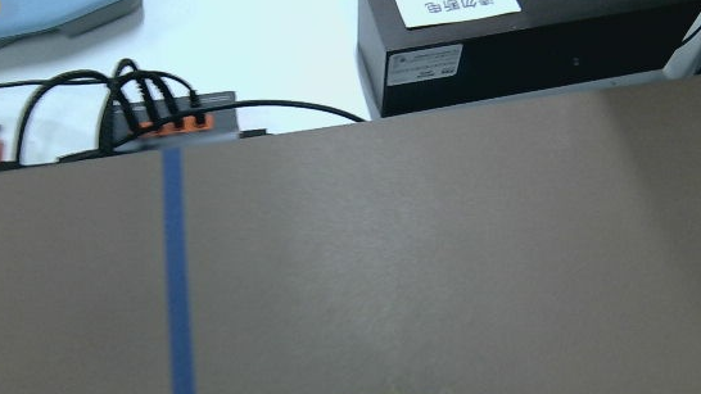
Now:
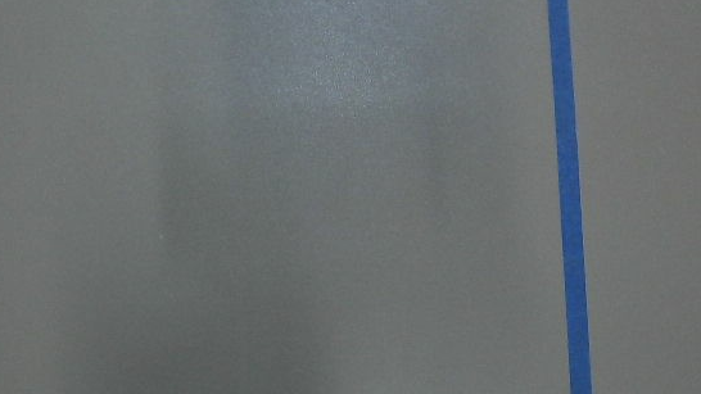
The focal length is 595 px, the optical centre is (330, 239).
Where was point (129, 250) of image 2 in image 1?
out of view
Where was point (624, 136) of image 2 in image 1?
out of view
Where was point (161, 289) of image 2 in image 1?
out of view
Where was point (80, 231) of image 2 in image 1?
out of view
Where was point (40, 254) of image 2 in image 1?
out of view
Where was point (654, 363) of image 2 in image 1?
out of view
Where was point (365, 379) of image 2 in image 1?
out of view
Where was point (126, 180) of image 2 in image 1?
out of view
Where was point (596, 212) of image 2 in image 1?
out of view
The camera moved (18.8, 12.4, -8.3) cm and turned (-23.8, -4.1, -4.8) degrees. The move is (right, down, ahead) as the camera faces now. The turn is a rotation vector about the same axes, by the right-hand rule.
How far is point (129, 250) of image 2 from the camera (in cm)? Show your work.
Match in image 1: out of view, so can't triangulate
Depth by eye ≈ 28.7 cm
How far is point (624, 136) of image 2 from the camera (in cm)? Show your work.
Match in image 1: out of view, so can't triangulate
Depth by eye ≈ 28.7 cm
